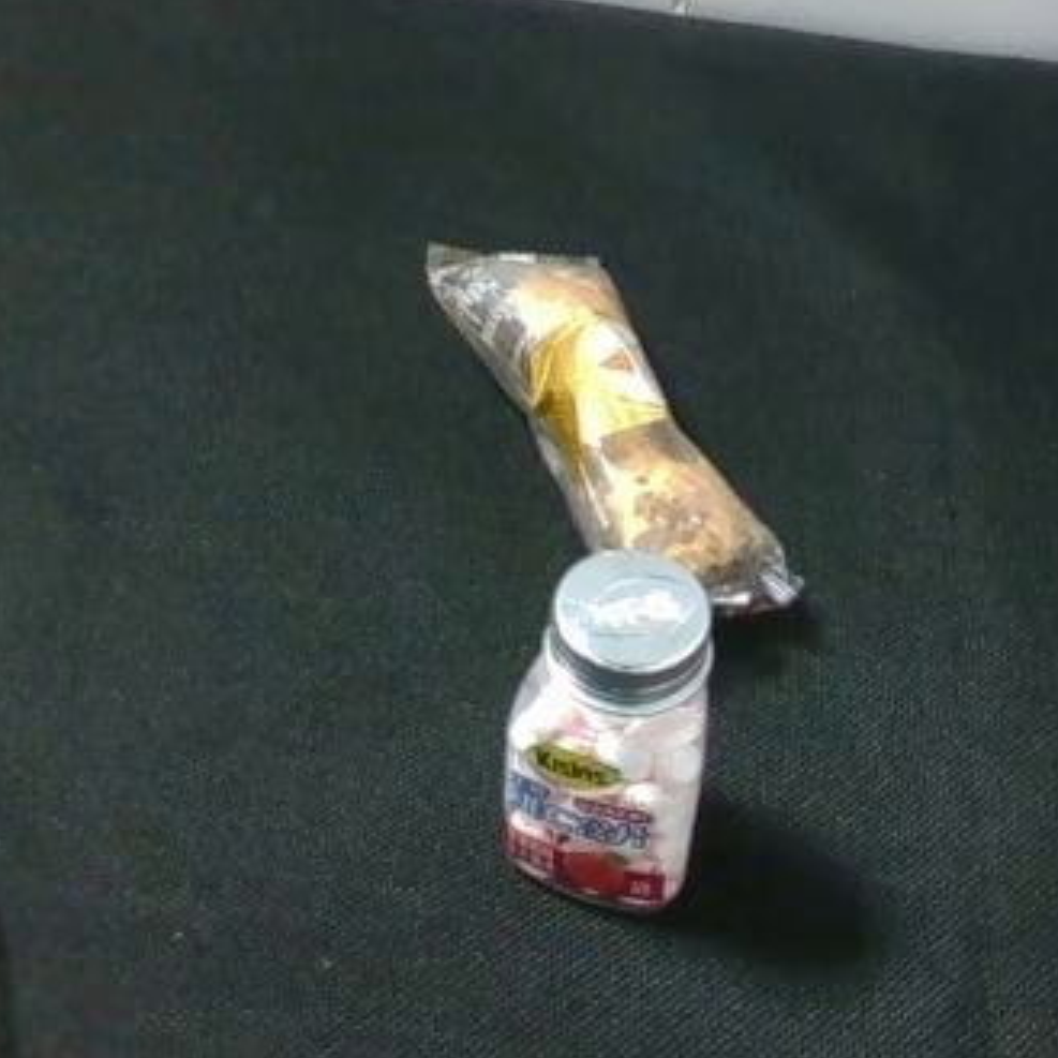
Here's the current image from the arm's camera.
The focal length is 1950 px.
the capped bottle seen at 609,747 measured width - 0.041 meters
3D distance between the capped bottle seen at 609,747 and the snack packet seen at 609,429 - 0.111 meters
